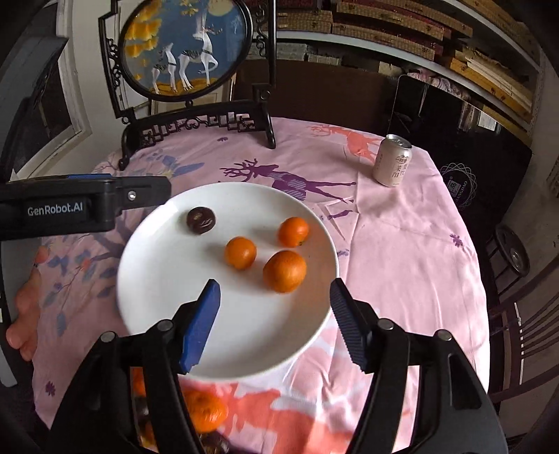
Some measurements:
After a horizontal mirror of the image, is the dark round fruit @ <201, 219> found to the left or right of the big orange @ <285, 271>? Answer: Right.
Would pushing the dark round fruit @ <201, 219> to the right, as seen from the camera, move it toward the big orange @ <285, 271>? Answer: Yes.
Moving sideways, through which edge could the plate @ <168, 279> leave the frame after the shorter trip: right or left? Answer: Left.
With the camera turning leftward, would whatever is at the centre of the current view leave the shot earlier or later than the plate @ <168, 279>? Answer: Earlier.
